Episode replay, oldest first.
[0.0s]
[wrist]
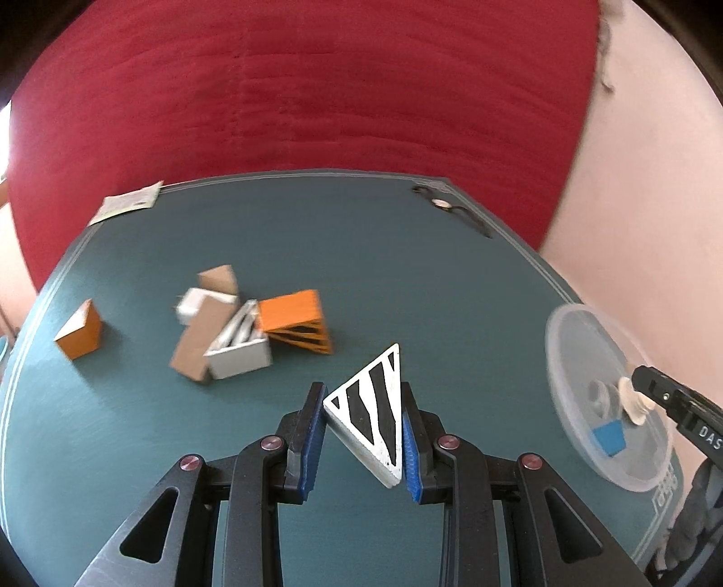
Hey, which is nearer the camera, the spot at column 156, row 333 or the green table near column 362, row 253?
spot at column 156, row 333
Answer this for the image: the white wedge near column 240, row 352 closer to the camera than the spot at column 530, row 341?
yes
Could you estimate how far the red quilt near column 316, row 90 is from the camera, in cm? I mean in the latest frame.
40.1
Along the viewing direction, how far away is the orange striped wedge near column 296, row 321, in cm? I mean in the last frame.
17.7
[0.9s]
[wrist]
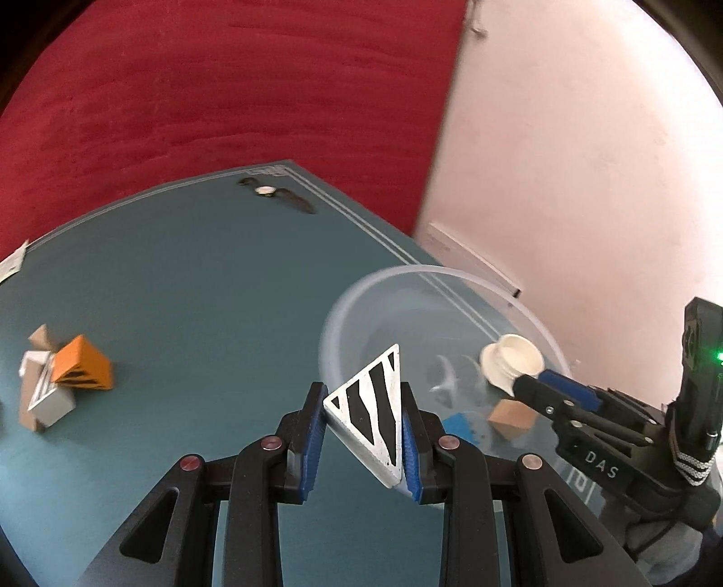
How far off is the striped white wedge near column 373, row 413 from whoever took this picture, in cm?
9.7
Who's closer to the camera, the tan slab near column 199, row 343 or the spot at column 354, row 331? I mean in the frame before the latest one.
tan slab near column 199, row 343
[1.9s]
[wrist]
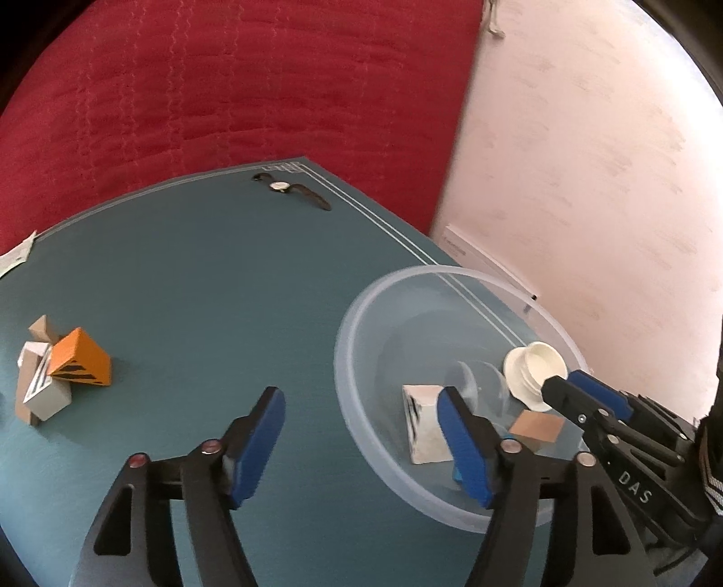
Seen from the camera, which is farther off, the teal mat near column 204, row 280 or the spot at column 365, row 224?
spot at column 365, row 224
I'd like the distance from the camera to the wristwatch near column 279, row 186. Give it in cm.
39.7
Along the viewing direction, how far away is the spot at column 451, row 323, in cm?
24.7
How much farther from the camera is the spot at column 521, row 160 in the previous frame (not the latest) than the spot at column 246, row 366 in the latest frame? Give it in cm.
41.1
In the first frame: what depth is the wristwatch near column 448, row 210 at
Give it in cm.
44.2
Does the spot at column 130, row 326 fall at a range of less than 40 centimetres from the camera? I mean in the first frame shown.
yes
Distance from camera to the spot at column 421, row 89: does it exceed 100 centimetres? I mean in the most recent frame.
no
